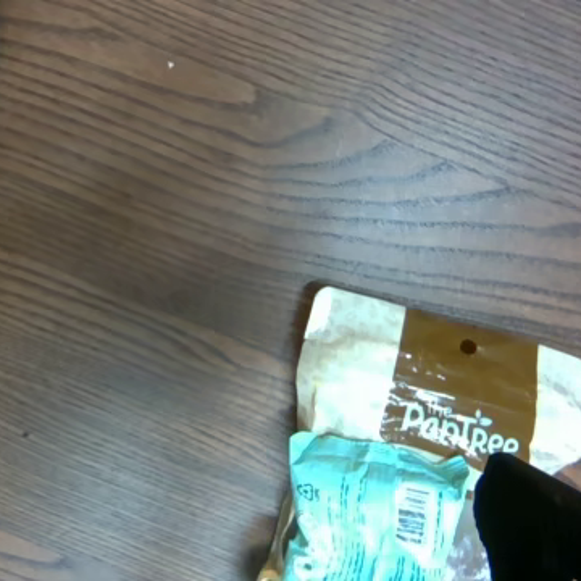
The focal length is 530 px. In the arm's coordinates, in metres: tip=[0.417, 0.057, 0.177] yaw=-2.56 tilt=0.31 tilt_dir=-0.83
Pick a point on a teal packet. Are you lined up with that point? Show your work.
Teal packet: pixel (378, 497)
Spot straight below the gripper: (233, 304)
Gap right in the picture ≈ 0.068 m
Gap up in the picture ≈ -0.079 m
Picture right, in the arm's axes = (cos(yaw), sin(yaw)) = (cos(-2.56), sin(-2.56)) = (-0.836, -0.549)
Picture up, in the arm's axes = (-sin(yaw), cos(yaw)) = (0.549, -0.836)
Move = gap right * picture right + gap up * picture up = 0.068 * (-0.836, -0.549) + (-0.079) * (0.549, -0.836) = (-0.100, 0.029) m
Goal = tip + move = (0.417, 0.057) + (-0.100, 0.029) = (0.317, 0.086) m
Length of the move = sqrt((-0.100)^2 + 0.029^2) = 0.104 m
Lined up (within 0.02 m)? 0.104 >= 0.02, so no
